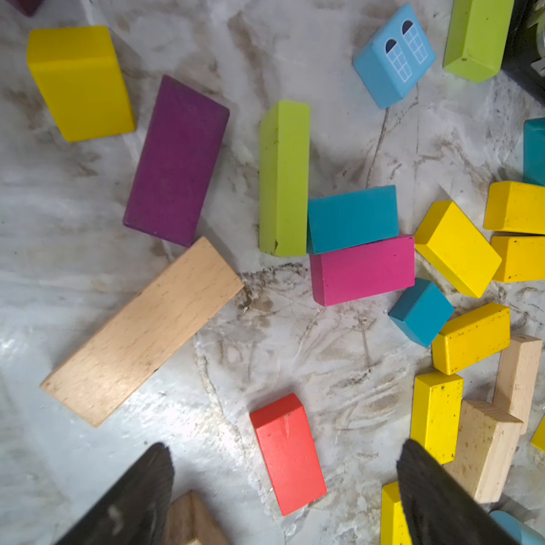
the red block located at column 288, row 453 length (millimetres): 61
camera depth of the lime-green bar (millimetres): 130
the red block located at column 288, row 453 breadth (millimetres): 29
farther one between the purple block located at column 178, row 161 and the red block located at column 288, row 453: red block
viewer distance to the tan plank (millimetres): 135
